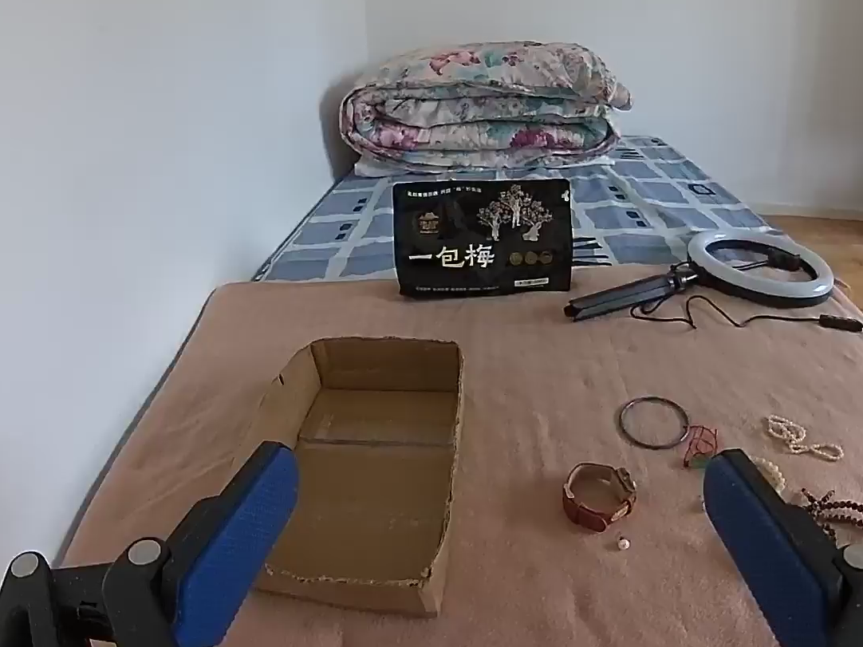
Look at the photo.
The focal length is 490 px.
Suppose the brown watch gets bumped leftward in the photo. Does that move it toward the centre?
=> yes
Suppose you trimmed away the left half of the picture. Would most of the brown watch remain?
=> yes
